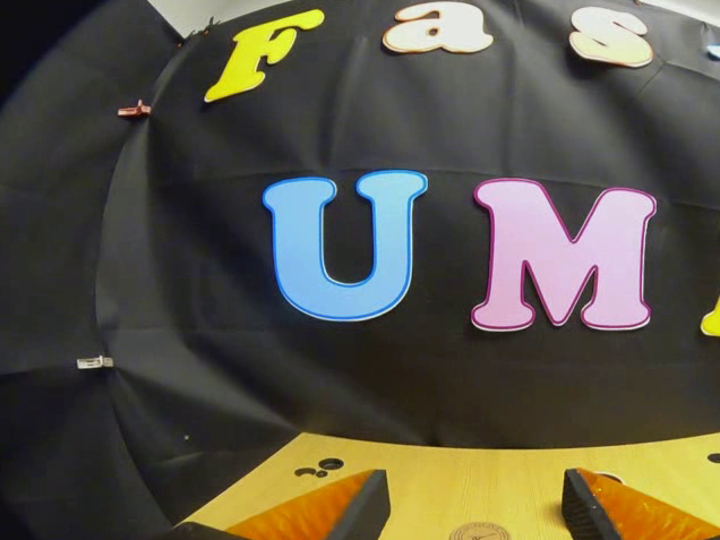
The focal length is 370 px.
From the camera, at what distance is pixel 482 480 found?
0.544 metres

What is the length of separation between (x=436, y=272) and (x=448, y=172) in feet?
0.706

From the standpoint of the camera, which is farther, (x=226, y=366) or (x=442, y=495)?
(x=226, y=366)

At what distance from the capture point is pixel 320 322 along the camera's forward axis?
0.737 m

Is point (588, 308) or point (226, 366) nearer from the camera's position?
point (588, 308)

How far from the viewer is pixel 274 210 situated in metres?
0.729

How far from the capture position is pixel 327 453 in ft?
2.351

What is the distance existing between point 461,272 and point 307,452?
0.559 meters

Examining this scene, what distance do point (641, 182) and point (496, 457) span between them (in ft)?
2.378

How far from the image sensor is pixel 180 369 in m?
0.761

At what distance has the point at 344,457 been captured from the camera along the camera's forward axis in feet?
2.265

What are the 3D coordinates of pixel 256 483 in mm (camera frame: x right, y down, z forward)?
(-240, 441, 574)

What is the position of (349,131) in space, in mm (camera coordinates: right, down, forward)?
(-41, -318, 701)

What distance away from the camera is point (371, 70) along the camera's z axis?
0.699 m

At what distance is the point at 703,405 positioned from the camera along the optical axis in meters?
0.471

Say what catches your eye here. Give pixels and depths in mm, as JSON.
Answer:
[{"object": "round brown coaster", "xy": [480, 539], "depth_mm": 368}]

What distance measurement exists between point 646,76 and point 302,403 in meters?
1.147
